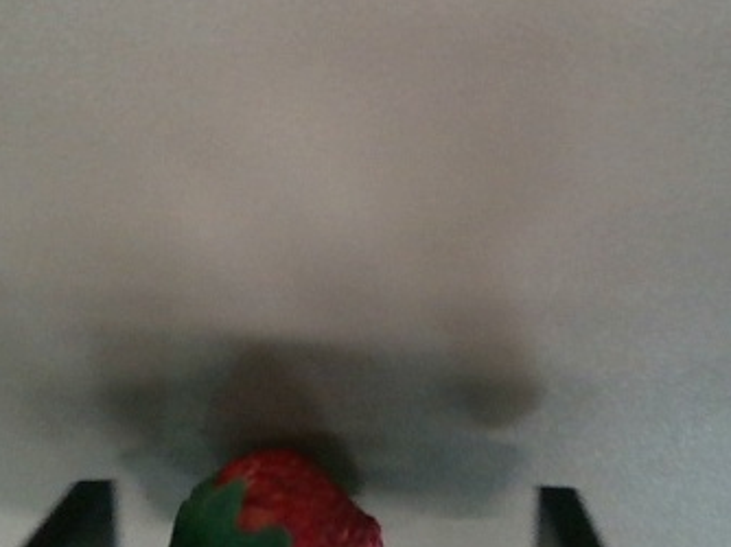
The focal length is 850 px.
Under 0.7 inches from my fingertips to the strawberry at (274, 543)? nope
